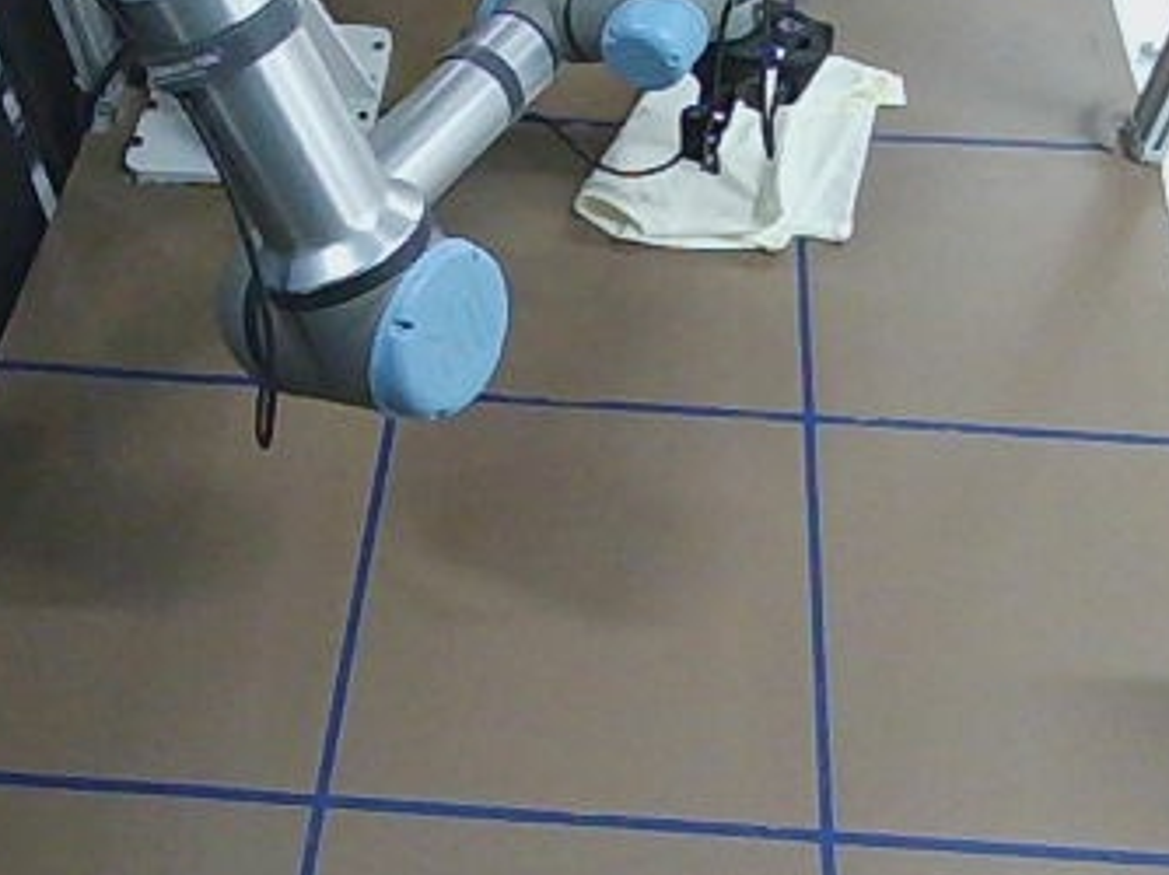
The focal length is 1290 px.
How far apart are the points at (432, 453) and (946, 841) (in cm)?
55.8
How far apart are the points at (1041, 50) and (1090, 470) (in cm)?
61.6
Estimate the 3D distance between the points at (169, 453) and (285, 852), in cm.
40.4
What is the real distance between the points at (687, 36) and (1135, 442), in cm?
58.1
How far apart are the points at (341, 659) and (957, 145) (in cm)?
89.2
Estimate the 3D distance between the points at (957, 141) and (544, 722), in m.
0.832
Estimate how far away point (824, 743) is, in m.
1.048
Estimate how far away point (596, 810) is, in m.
1.014
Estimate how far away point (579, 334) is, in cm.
129.7
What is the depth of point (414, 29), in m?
1.568
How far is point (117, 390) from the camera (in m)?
1.256
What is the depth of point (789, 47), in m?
1.156
